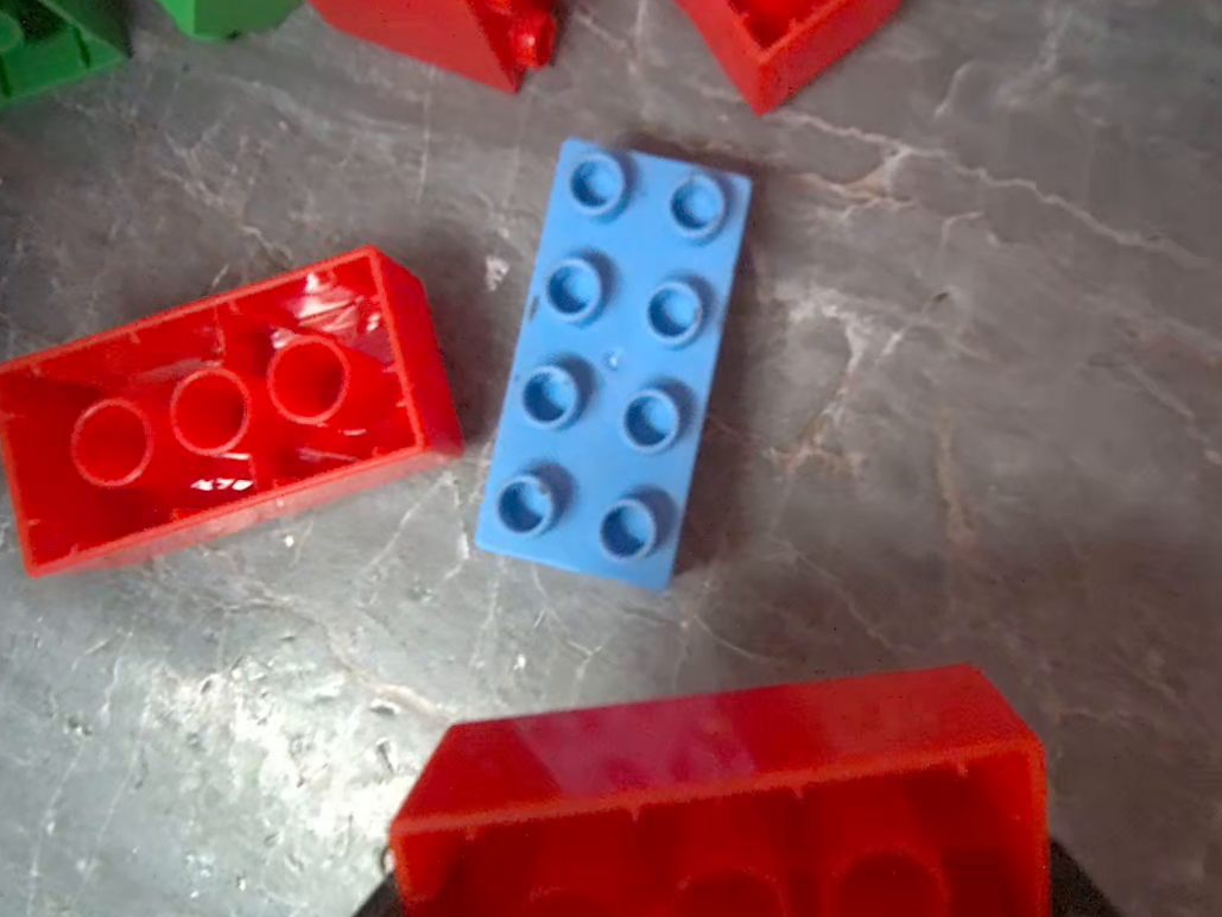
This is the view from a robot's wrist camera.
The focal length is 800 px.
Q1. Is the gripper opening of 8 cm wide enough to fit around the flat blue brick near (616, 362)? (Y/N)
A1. Y

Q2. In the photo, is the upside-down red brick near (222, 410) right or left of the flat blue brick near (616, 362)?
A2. left

